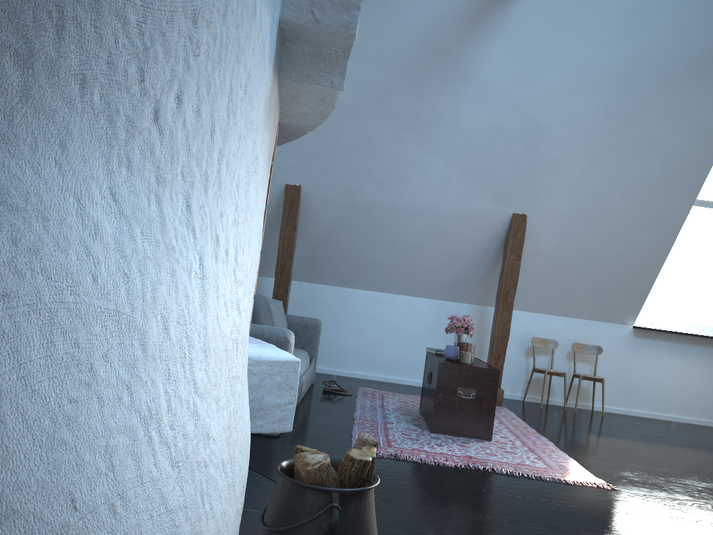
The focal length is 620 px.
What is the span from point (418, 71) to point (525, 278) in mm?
2476

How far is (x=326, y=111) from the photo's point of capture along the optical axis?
5.91ft

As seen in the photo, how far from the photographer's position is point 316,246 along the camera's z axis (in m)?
6.44

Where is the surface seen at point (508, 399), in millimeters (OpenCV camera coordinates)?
(1619, 1404, 6569)

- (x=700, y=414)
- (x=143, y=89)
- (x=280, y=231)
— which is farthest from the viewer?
(x=700, y=414)

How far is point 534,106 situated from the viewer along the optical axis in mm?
5308

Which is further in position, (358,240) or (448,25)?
(358,240)

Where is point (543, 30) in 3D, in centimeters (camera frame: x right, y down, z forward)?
(149, -189, 493)

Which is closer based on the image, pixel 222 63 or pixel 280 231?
pixel 222 63

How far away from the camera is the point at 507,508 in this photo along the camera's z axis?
9.08 ft

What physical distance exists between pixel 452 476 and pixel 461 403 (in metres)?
1.09

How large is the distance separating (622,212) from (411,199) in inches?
78.2

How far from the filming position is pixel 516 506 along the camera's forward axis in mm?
2826

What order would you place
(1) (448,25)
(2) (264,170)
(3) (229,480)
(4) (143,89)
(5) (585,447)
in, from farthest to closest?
(1) (448,25)
(5) (585,447)
(2) (264,170)
(3) (229,480)
(4) (143,89)

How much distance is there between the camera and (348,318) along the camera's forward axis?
22.1 feet

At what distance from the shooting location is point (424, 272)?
650cm

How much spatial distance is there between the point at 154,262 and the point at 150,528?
371 millimetres

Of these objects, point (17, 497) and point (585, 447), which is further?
point (585, 447)

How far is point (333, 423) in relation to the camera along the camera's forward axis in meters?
4.13

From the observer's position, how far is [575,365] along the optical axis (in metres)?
6.49

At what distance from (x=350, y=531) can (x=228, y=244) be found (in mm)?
984

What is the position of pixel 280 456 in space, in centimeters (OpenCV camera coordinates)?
(-38, 96, 313)

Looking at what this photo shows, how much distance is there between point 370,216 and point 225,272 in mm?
5008
